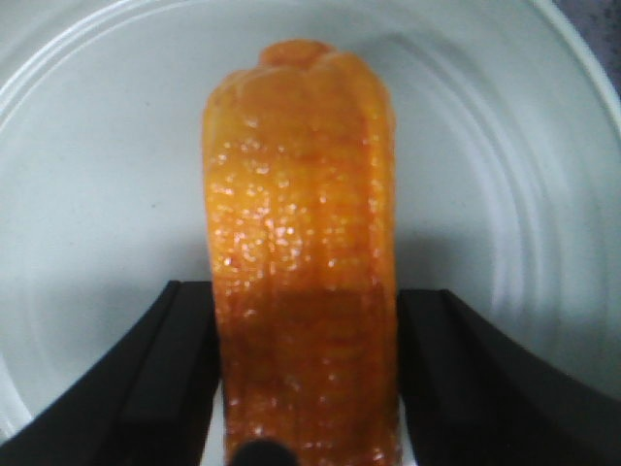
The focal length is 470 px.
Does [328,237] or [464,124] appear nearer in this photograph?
[328,237]

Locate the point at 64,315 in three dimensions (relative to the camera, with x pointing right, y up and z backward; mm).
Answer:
(-66, -28, -129)

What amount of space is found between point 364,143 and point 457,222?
0.05 meters

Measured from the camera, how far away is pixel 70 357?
0.422 ft

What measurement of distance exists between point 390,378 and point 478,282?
0.05 m

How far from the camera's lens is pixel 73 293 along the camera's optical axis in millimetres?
129

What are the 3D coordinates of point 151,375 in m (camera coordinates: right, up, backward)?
(-0.027, -0.028, -0.081)

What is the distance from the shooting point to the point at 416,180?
13.0 cm

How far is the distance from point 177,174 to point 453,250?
0.08 meters

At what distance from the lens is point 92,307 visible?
12.9 cm

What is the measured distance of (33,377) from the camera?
128 mm

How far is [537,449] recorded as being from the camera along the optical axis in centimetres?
6.9

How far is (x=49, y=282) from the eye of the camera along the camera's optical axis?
128 millimetres

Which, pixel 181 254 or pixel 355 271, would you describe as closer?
pixel 355 271

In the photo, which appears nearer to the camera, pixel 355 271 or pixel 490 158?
pixel 355 271

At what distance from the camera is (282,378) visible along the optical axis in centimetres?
9.3

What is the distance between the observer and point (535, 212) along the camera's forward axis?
12.9cm

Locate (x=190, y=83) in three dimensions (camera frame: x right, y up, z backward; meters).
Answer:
(-0.032, 0.035, -0.128)

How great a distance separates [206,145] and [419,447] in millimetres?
71

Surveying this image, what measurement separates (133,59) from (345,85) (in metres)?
0.07

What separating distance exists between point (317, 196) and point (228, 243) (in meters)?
0.02
